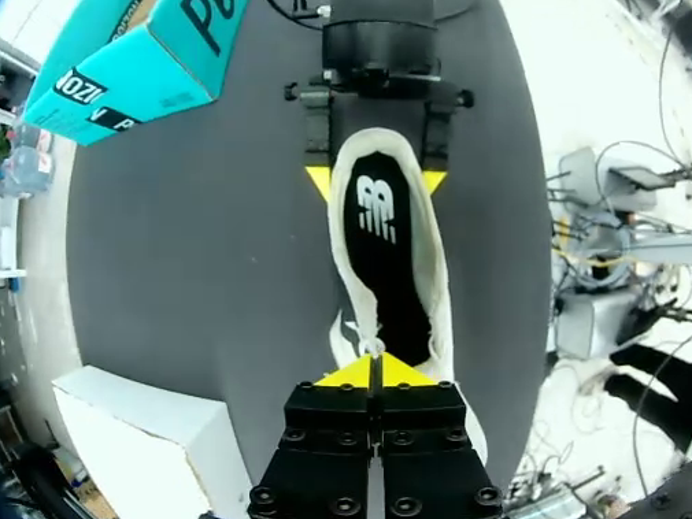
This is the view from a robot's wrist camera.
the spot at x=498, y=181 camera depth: 10.8 inches
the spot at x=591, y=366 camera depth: 38.8 inches
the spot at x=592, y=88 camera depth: 37.0 inches
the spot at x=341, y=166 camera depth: 7.4 inches
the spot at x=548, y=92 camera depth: 37.9 inches
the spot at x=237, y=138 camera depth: 11.3 inches
